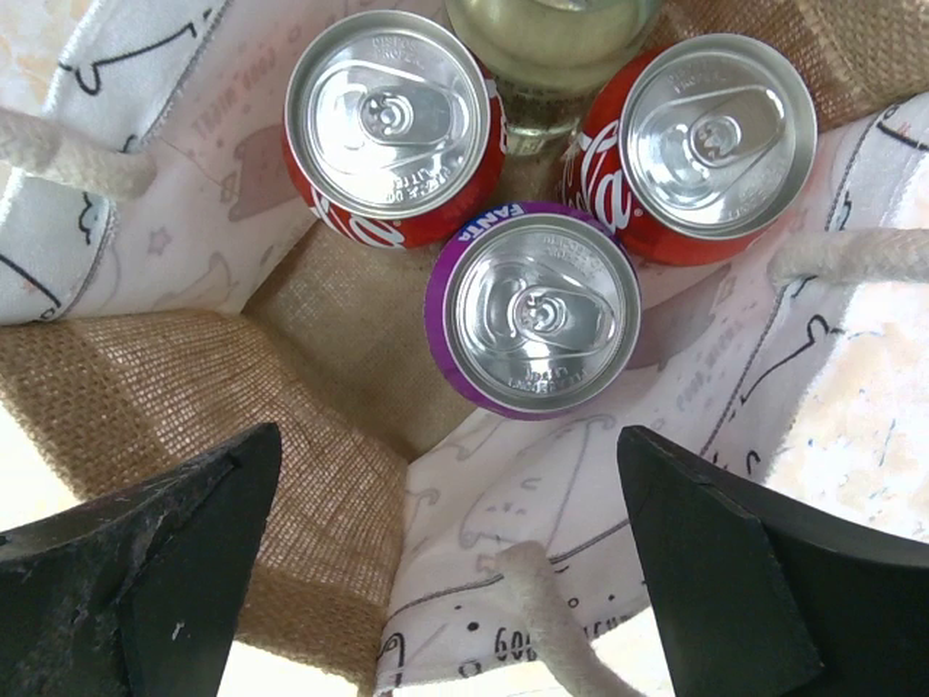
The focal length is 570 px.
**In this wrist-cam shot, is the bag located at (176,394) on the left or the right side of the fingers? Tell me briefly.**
Left for the bag located at (176,394).

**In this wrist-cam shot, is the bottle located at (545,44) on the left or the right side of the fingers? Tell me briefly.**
Right for the bottle located at (545,44).

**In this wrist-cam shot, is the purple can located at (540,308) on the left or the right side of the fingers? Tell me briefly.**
Right for the purple can located at (540,308).

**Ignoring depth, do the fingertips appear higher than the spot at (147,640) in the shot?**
Yes.

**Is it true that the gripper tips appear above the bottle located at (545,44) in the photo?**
No.

